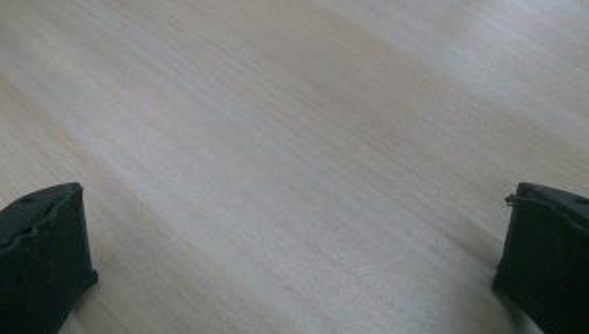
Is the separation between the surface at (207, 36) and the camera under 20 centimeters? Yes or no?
yes
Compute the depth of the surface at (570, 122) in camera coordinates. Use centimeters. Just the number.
12.4
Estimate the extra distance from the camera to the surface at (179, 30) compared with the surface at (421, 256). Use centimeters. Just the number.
2.6
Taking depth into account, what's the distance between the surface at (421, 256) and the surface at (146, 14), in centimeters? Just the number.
10.6
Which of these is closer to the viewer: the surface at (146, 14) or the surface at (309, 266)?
surface at (309, 266)
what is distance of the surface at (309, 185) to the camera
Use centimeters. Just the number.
10.8
